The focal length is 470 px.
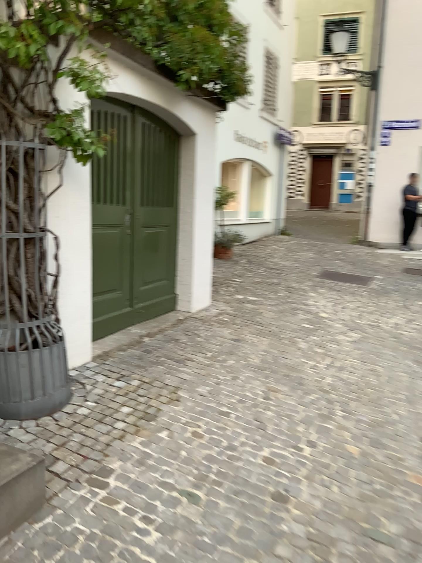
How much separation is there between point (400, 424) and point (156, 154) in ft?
9.86

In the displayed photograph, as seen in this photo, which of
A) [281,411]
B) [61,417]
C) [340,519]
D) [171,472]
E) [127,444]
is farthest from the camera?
[281,411]

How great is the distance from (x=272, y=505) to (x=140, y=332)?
2278 mm

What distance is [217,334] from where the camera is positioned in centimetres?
433

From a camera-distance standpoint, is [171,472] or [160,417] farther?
[160,417]

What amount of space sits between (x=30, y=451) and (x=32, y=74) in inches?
77.9

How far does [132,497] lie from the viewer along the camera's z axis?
81.1 inches

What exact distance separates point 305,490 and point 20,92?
2548mm

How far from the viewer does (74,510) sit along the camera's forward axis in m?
1.95

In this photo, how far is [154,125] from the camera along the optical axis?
4219mm

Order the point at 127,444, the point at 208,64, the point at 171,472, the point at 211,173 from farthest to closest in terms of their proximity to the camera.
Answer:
1. the point at 211,173
2. the point at 208,64
3. the point at 127,444
4. the point at 171,472

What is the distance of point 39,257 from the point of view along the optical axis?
2684 mm

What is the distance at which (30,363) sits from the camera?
2.56 metres

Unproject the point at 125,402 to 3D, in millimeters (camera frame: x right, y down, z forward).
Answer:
(-527, 745, 2850)

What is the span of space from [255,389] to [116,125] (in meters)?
2.30

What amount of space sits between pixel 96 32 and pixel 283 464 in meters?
2.91

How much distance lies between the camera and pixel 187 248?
4.81 metres

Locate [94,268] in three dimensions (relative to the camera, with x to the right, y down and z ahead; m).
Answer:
(-0.92, -0.09, 3.67)

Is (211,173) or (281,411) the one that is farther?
(211,173)

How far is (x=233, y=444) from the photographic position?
254 cm

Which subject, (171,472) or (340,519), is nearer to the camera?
(340,519)

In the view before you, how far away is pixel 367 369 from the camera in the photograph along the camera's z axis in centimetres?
387

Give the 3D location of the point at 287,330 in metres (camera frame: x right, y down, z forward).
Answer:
(0.76, 0.50, 4.67)
